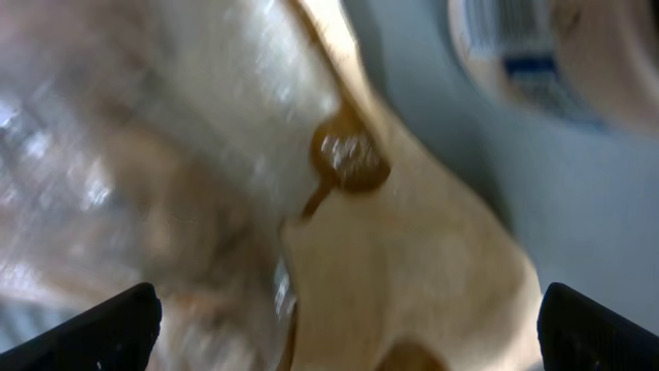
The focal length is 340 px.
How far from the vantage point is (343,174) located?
0.321 feet

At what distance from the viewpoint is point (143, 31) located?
0.292 ft

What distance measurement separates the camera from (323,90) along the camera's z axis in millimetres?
93

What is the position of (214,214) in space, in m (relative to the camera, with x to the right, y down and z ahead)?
(-0.036, 0.009, 0.103)

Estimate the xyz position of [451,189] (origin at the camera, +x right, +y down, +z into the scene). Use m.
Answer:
(0.036, 0.001, 0.101)

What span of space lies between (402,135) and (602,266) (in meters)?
0.086

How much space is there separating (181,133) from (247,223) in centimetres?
3.2

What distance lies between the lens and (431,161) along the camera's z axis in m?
0.101

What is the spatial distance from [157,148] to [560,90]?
100 millimetres

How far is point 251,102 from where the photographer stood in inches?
3.71

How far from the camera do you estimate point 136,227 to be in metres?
0.104

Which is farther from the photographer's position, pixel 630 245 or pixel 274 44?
pixel 630 245

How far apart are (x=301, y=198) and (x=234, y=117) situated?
0.030 m

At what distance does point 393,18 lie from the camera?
0.093 meters

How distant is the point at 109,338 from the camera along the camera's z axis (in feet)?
0.246

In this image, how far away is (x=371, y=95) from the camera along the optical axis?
0.095 metres

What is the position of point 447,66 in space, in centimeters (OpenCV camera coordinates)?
(3.4, -3.5, 9.6)

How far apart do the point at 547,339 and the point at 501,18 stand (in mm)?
78

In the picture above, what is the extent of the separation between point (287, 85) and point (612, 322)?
92 millimetres
